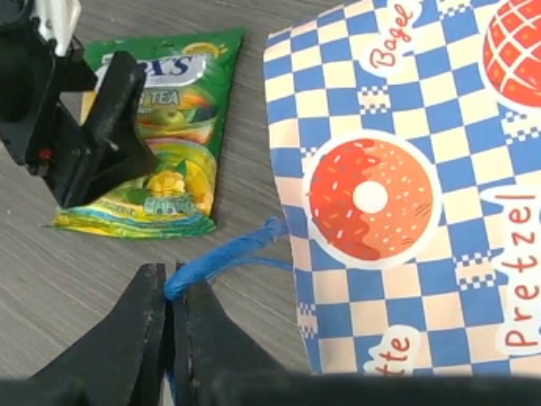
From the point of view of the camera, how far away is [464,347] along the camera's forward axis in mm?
218

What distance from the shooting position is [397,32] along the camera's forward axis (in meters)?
0.252

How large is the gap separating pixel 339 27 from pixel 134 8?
309 millimetres

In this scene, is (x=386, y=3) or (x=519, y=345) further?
(x=386, y=3)

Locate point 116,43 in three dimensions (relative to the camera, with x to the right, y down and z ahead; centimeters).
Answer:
(-12.7, -13.3, 49.8)

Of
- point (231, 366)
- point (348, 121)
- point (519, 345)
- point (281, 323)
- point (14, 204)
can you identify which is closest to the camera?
point (231, 366)

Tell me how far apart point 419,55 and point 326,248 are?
0.274ft

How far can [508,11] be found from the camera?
0.788 ft

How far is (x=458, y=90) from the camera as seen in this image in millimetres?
237

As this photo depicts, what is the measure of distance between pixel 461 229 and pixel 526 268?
23mm

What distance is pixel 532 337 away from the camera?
0.216 metres

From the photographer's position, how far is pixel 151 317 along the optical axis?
10.4 centimetres

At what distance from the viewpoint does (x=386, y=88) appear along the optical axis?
24.5cm

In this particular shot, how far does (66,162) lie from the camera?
343 millimetres

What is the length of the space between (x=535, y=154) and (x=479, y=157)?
0.017m

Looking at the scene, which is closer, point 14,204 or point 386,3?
point 386,3

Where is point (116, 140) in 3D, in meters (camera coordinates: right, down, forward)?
(-0.091, -0.037, 0.358)

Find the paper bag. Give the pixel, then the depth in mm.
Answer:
(501, 166), 223 mm
